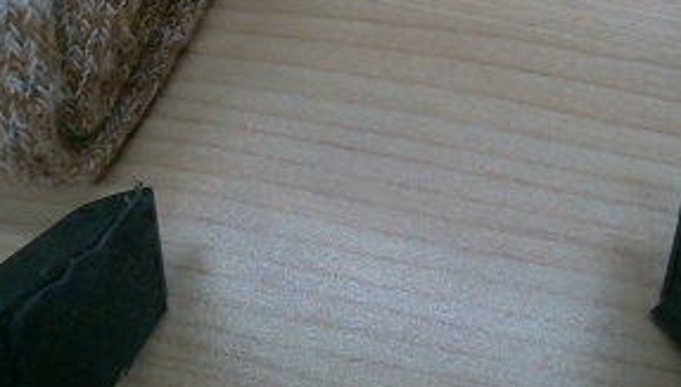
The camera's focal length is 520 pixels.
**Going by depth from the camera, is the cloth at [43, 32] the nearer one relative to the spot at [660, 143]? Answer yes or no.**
yes

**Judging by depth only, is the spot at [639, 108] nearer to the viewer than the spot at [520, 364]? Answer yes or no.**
no

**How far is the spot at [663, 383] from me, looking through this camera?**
8.8 centimeters

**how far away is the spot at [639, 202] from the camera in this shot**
10.2 centimeters

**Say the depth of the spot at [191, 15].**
11.9 centimeters

